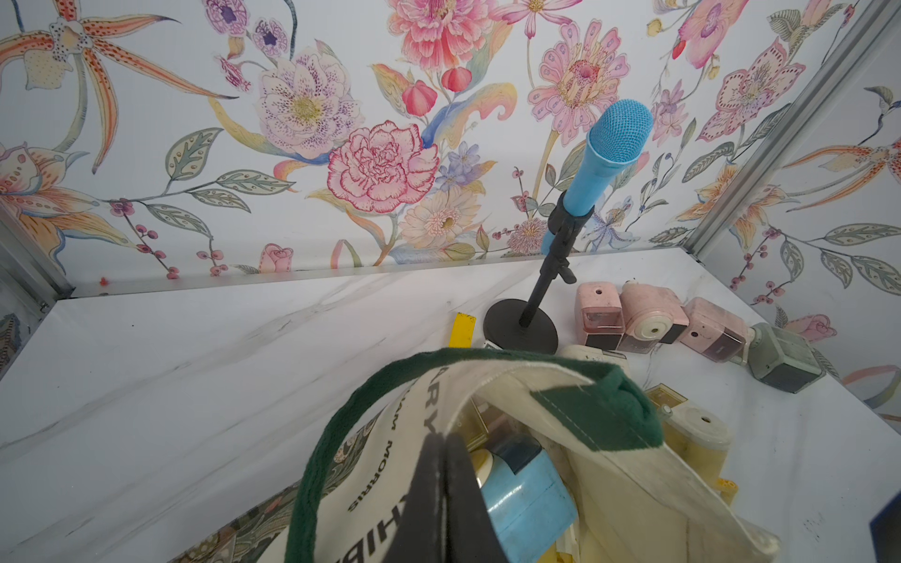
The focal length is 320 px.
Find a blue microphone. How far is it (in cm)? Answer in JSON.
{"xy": [617, 135], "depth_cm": 26.2}
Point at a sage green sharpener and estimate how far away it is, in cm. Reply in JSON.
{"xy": [783, 364], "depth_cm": 44.5}
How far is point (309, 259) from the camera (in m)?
0.507
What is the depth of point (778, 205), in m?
0.629
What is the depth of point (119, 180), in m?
0.371
